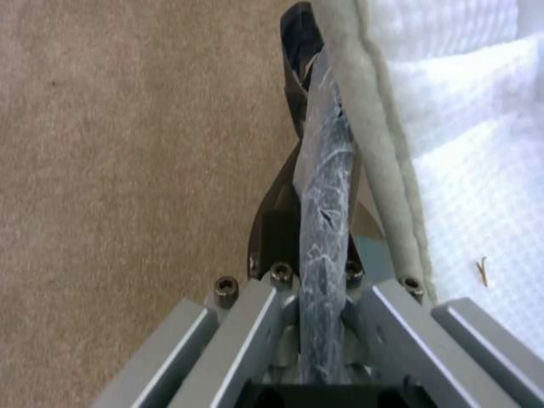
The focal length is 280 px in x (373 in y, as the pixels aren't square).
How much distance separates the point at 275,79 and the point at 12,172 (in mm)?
407

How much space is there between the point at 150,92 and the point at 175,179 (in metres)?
0.128

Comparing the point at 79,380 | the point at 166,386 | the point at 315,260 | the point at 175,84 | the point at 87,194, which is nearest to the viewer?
the point at 166,386

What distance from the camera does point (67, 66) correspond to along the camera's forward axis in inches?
17.49

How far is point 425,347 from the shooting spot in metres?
0.069

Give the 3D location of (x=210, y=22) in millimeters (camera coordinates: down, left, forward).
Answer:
(-251, 112, 506)

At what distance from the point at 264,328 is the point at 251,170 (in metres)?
0.362

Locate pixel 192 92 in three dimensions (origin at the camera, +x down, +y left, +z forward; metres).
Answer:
(-0.141, 0.132, 0.460)

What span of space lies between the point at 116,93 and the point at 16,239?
0.678ft

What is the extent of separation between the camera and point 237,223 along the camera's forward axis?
1.350 feet

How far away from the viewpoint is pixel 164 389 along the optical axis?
0.214 ft

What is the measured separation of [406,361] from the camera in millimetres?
75

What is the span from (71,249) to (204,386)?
40.2cm

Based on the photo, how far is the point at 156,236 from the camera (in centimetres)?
39.0

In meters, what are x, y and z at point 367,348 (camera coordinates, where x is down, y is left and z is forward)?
(0.036, -0.032, 0.093)

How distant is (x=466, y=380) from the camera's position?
0.200 ft

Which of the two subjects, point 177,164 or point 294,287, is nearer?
point 294,287

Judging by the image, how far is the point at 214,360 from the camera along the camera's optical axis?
0.219ft

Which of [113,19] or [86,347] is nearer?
[86,347]

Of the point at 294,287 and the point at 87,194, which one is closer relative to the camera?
the point at 294,287

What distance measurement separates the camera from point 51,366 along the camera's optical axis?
0.336m

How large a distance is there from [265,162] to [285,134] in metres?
0.054

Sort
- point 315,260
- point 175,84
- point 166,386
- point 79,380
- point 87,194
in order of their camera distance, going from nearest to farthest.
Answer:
point 166,386, point 315,260, point 79,380, point 87,194, point 175,84
